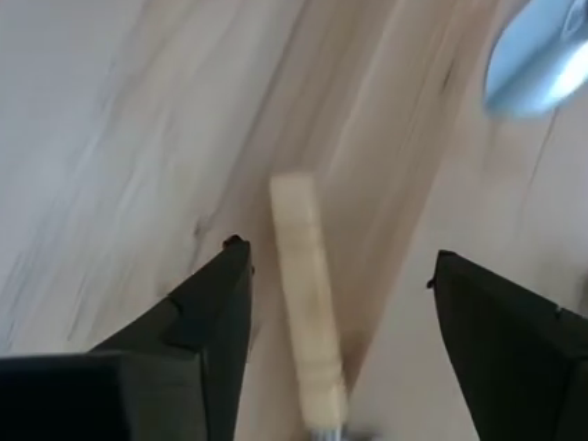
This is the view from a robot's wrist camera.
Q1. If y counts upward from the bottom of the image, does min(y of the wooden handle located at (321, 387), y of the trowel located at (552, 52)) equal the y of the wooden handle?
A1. yes

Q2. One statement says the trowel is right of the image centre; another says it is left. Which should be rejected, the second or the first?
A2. the second

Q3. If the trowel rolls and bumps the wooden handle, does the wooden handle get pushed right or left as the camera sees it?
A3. left

